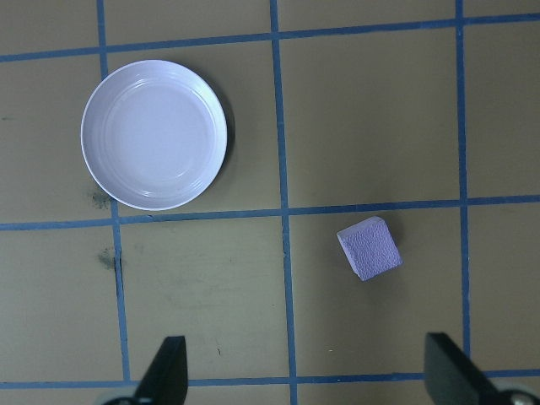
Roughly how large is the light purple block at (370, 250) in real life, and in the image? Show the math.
Physical size ~ 6.5 cm
Endpoints: (358, 223), (381, 272)
Apparent size = sqrt((381 - 358)**2 + (272 - 223)**2) = 54 px
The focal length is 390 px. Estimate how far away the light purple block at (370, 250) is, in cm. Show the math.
Distance = focal length * physical size / apparent size = 390 * 6.5 / 54 = 46.9 cm
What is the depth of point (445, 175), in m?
0.524
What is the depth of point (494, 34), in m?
0.511
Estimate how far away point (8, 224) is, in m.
0.563
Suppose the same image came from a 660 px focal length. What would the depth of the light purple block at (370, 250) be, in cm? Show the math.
Distance = focal length * physical size / apparent size = 660 * 6.5 / 54 = 79.4 cm
